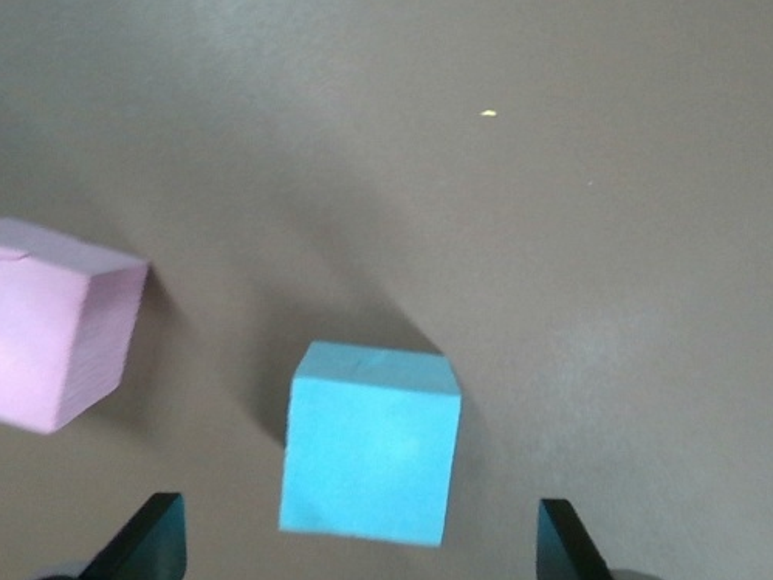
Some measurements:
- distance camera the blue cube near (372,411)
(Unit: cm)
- roughly 21.5 cm
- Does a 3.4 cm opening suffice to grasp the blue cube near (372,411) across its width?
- no
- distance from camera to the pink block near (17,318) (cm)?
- roughly 20.7 cm
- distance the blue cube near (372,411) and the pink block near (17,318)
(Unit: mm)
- roughly 128 mm
